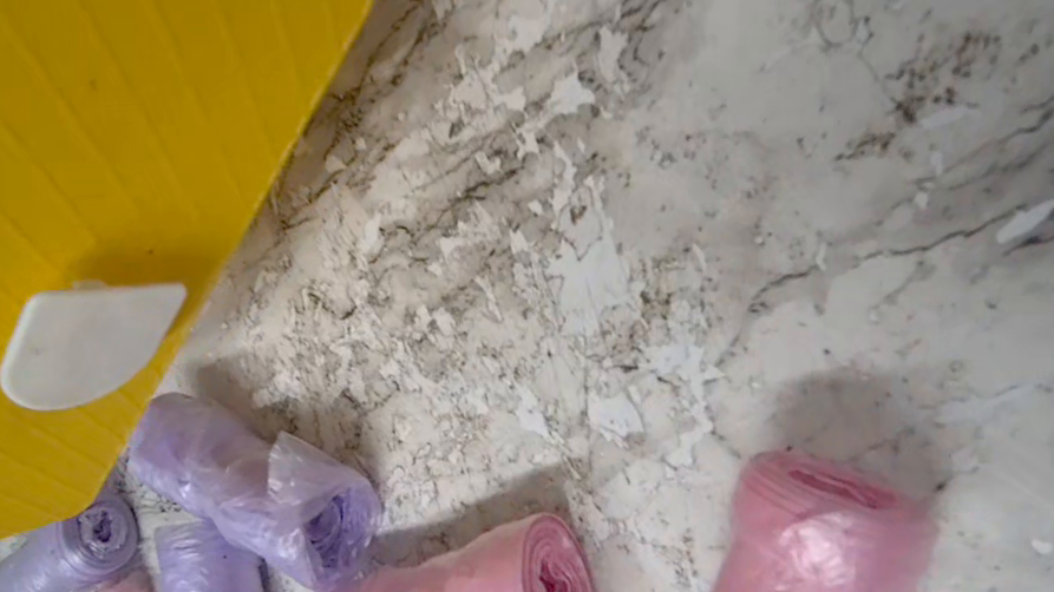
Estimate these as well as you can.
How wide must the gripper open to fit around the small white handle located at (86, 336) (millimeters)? roughly 33 millimetres
